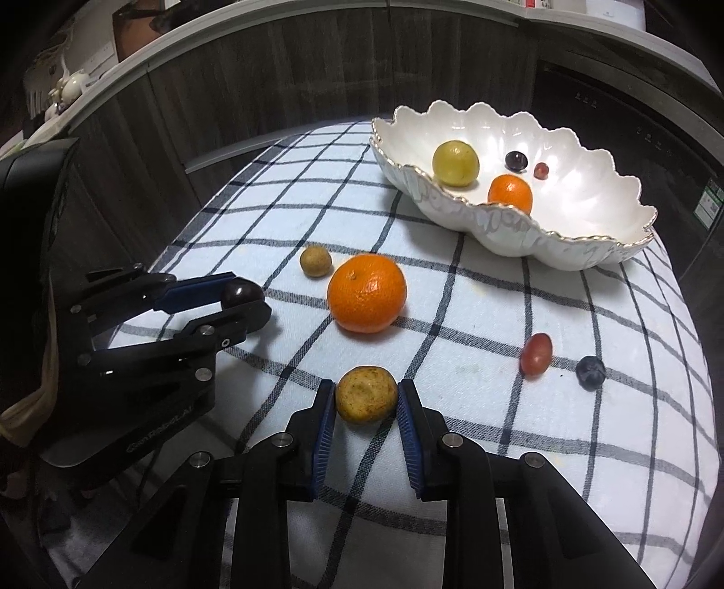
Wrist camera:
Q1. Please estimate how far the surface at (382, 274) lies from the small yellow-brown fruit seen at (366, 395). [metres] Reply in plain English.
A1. In the real scene, the surface at (382, 274) and the small yellow-brown fruit seen at (366, 395) are separated by 0.068 meters, point to point.

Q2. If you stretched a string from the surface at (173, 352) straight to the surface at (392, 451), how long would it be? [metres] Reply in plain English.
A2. The distance separating the surface at (173, 352) and the surface at (392, 451) is roughly 0.111 meters.

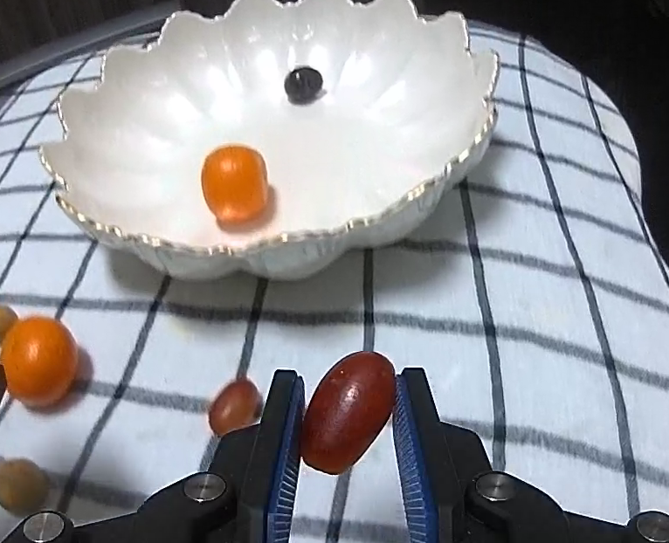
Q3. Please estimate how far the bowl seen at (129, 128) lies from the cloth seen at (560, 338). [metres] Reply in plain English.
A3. In the real scene, the bowl seen at (129, 128) and the cloth seen at (560, 338) are separated by 0.316 meters, point to point.

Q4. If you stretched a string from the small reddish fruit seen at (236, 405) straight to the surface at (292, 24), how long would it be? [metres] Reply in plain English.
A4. The distance separating the small reddish fruit seen at (236, 405) and the surface at (292, 24) is roughly 0.311 meters.

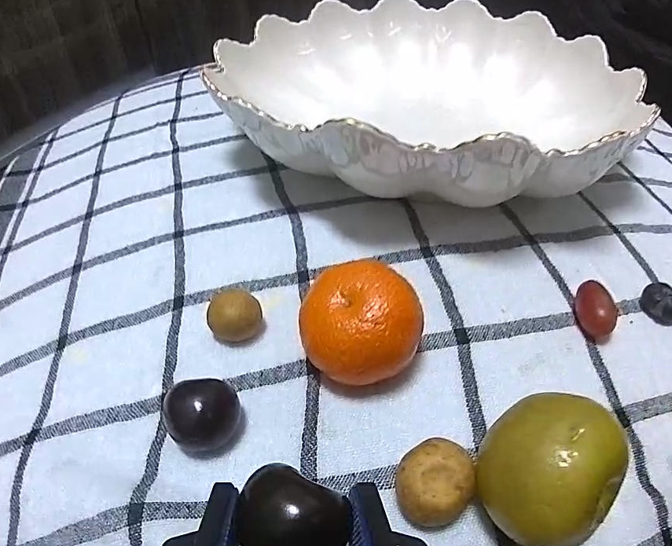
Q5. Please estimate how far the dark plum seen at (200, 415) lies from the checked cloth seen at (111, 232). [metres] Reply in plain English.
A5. In the real scene, the dark plum seen at (200, 415) and the checked cloth seen at (111, 232) are separated by 0.161 meters, point to point.

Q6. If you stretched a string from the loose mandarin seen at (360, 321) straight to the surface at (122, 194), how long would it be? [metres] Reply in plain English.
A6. The distance separating the loose mandarin seen at (360, 321) and the surface at (122, 194) is roughly 0.211 meters.

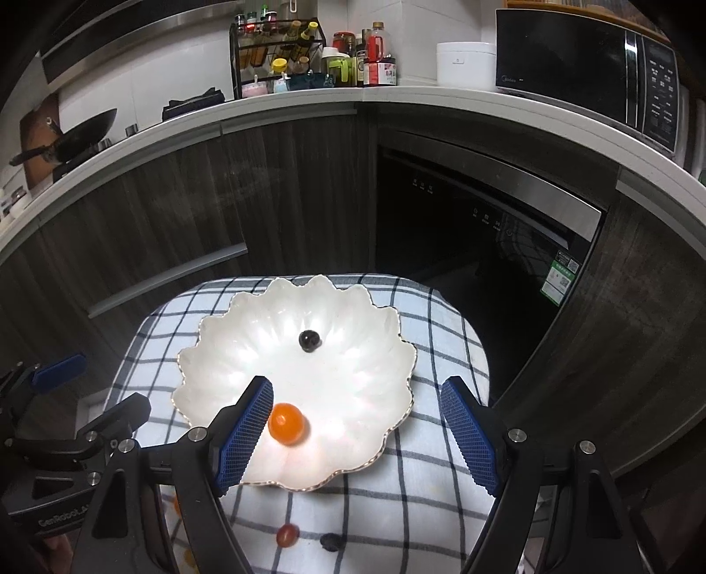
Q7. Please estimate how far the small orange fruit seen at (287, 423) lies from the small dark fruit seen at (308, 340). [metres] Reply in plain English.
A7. In the real scene, the small orange fruit seen at (287, 423) and the small dark fruit seen at (308, 340) are separated by 0.126 meters, point to point.

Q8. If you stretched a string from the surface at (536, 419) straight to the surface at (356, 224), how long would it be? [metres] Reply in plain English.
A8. The distance separating the surface at (536, 419) and the surface at (356, 224) is roughly 0.754 meters.

